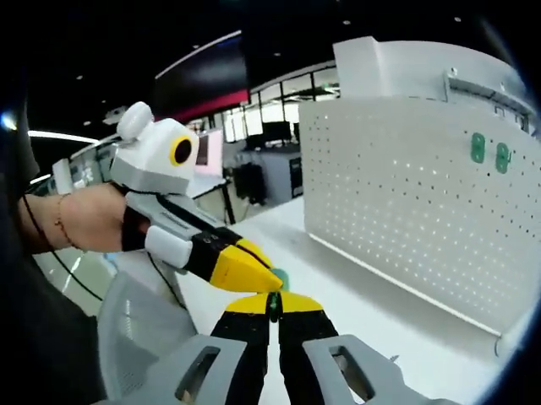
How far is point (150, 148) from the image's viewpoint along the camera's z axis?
106 mm

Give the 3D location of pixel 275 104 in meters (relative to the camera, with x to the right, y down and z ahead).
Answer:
(0.037, -2.878, 4.318)

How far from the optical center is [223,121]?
16.310ft

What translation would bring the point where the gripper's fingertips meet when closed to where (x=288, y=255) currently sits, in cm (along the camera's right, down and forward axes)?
(2.8, 6.7, 33.5)

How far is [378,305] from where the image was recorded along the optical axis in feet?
0.902

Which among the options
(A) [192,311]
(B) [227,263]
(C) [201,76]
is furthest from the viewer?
(C) [201,76]

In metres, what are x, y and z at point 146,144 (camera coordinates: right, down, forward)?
(-0.098, -0.050, 0.106)

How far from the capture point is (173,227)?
10.3 cm

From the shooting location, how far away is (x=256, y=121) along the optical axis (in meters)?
4.937

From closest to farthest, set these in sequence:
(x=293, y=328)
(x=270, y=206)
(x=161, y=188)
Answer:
(x=293, y=328) < (x=161, y=188) < (x=270, y=206)

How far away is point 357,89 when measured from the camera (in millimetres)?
1980

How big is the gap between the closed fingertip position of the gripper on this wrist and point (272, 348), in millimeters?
211

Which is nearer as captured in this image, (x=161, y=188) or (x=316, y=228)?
(x=161, y=188)

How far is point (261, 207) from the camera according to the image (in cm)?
269.8

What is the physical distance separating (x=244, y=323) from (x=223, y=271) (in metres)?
0.045

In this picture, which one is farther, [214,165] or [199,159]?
[199,159]

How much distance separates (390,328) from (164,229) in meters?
0.370

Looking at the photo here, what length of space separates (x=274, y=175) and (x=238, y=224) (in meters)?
1.935

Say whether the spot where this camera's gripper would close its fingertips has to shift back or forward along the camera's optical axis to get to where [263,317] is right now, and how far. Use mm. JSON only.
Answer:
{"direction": "back", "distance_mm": 53}

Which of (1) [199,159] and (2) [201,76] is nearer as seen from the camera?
(2) [201,76]

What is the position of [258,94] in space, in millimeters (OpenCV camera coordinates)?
(-466, -3449, 4563)

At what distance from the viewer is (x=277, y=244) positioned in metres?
0.514

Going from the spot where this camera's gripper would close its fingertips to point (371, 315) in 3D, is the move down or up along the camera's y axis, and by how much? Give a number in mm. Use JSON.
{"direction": "down", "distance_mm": 148}

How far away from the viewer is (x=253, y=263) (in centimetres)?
11.6

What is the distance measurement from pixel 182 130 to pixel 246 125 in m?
5.505

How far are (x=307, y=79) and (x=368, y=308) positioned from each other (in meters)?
4.405

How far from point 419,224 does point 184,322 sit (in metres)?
0.496
